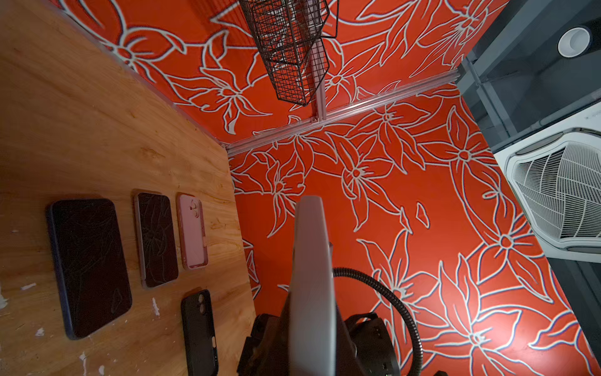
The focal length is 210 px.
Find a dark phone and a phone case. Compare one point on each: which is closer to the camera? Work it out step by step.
Dark phone: pixel (90, 268), depth ≈ 25.5 cm
Phone case: pixel (192, 239), depth ≈ 46.0 cm
Comparison: 25.5 < 46.0
Answer: dark phone
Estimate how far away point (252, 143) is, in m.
0.862
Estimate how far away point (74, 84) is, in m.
0.304
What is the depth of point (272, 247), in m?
0.784
